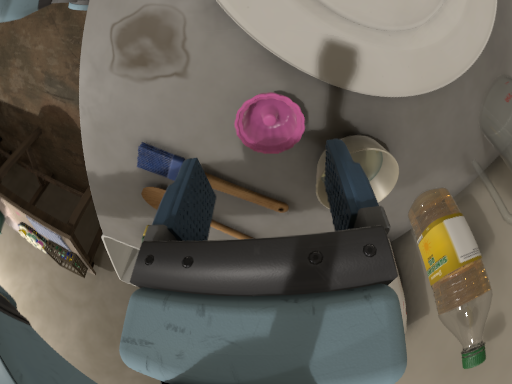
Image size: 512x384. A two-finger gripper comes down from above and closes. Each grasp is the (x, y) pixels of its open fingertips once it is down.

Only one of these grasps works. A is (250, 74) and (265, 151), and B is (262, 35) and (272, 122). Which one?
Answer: A

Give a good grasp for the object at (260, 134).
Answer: [[226, 116], [313, 115]]

